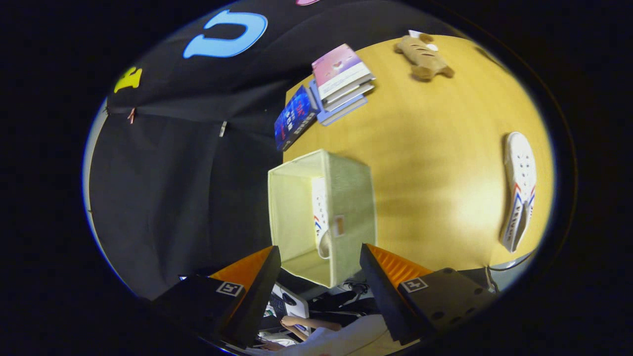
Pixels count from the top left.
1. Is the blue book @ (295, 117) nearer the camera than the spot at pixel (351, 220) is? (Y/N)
N
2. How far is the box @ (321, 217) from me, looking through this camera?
17.7 inches
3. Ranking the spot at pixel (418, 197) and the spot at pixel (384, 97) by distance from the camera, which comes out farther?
the spot at pixel (384, 97)
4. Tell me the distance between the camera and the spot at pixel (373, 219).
13.7 inches
